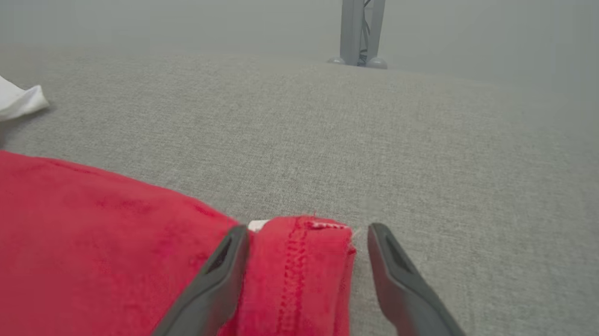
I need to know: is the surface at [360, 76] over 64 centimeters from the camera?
no
